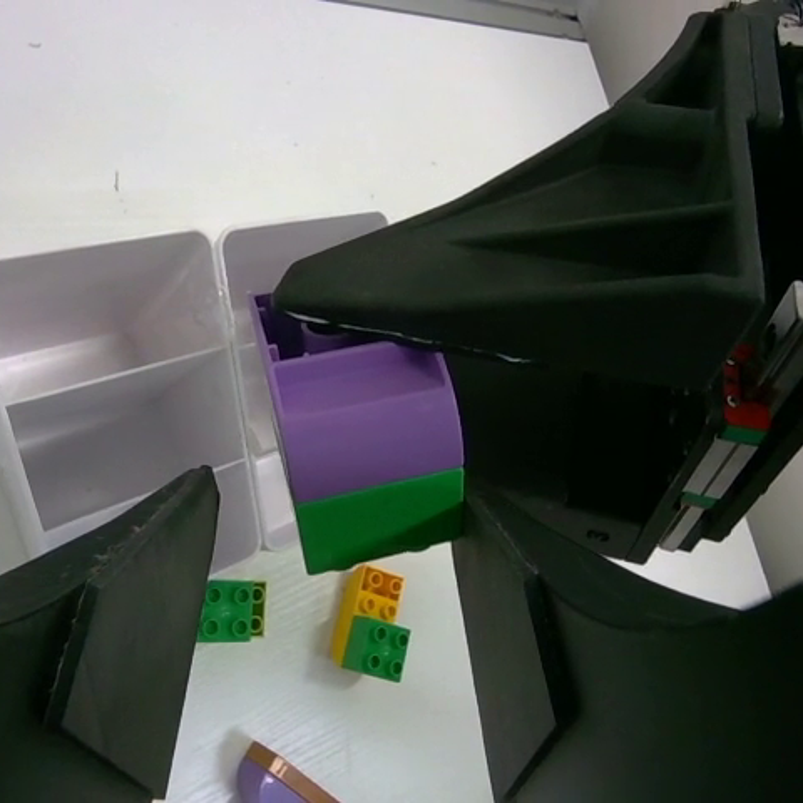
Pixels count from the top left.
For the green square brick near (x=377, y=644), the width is 0.036 m.
